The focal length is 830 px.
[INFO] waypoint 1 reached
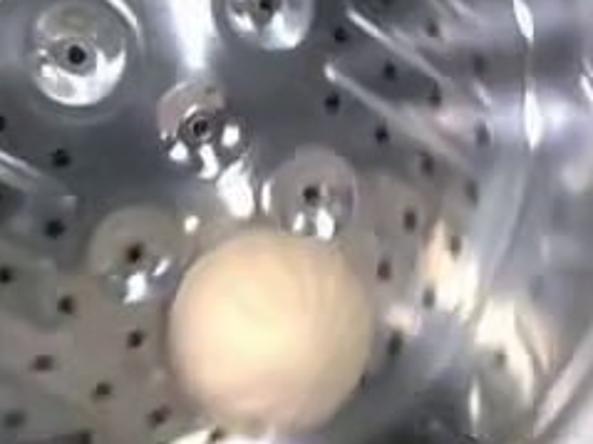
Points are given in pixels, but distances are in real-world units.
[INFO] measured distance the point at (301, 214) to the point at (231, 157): 0.034 m.
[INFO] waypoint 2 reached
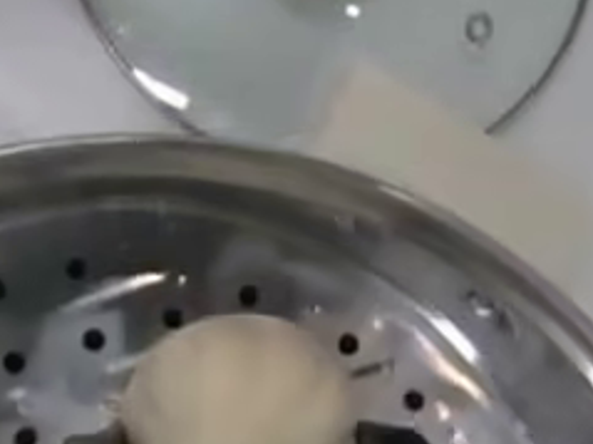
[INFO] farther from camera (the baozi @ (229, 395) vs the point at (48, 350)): The point at (48, 350).
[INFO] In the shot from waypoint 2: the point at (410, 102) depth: 0.434 m.
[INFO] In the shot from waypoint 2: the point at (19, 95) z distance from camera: 0.398 m.
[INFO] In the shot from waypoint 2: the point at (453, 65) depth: 0.443 m.
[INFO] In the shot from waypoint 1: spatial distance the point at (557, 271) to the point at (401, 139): 0.076 m.
